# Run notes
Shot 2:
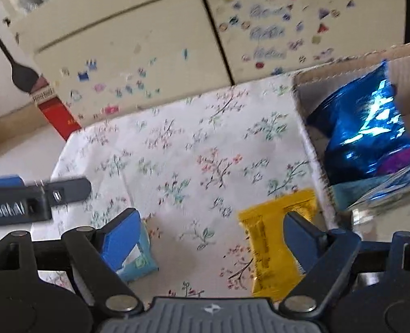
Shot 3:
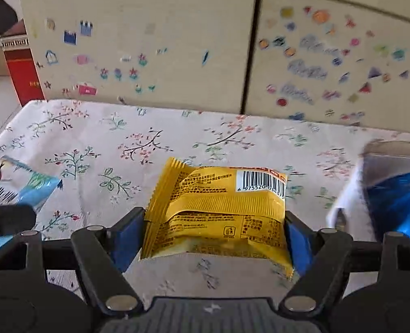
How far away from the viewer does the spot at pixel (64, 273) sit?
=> 193 millimeters
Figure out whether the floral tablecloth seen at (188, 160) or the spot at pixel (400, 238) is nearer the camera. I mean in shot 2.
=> The spot at pixel (400, 238)
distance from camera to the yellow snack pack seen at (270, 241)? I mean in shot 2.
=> 228 millimeters
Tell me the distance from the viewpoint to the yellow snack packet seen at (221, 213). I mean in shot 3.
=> 125 millimeters
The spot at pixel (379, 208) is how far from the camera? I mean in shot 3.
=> 177 millimeters
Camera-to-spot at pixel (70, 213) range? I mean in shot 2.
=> 346 millimeters
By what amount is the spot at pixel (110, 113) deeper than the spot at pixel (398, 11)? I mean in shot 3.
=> 112 millimeters
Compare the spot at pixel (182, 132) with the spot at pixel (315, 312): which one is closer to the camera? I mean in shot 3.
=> The spot at pixel (315, 312)
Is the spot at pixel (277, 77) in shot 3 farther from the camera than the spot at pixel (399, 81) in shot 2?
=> Yes
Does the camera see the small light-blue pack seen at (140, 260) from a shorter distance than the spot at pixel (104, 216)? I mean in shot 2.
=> Yes
